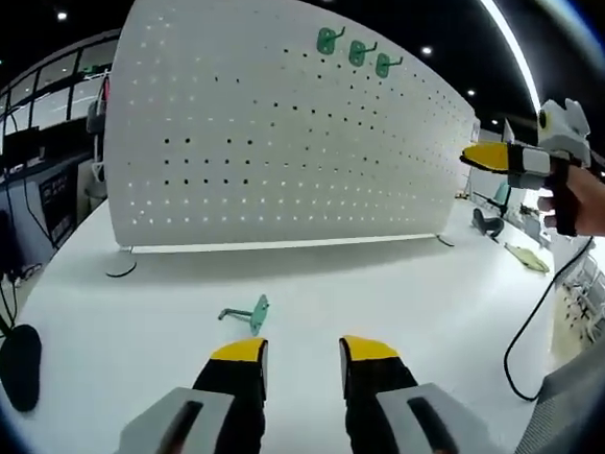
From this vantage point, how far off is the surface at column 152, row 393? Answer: 4.0 inches
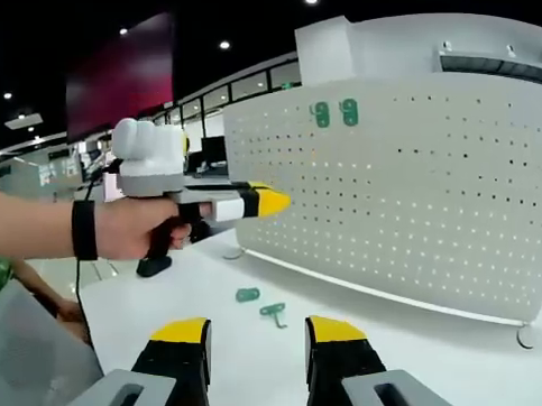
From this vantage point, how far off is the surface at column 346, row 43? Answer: 84.9 inches
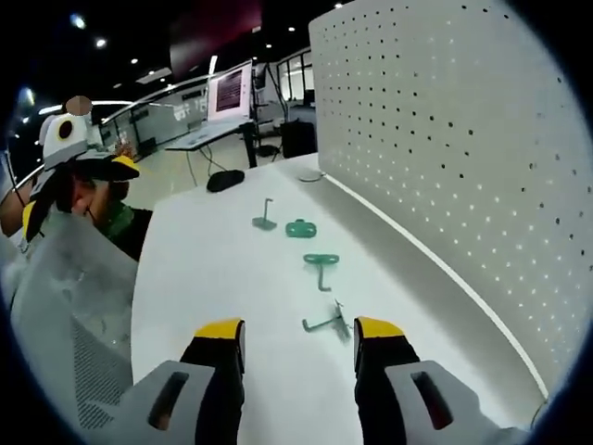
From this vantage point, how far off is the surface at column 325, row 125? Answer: 14.1 inches
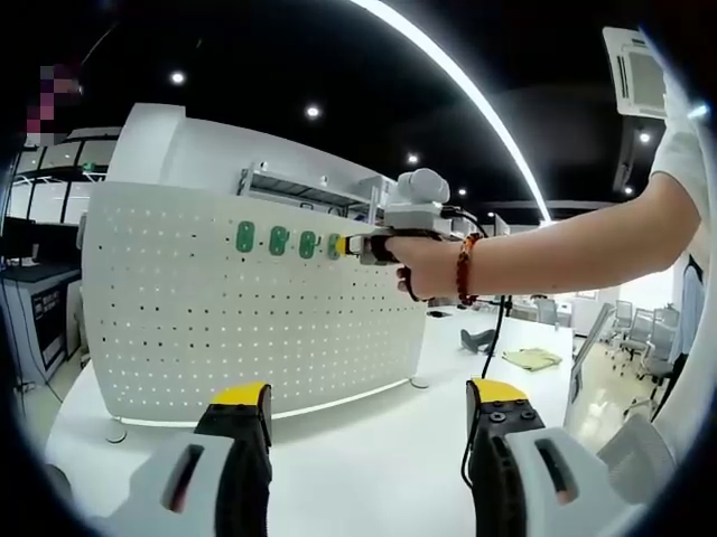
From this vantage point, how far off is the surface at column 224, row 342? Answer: 11.7 inches
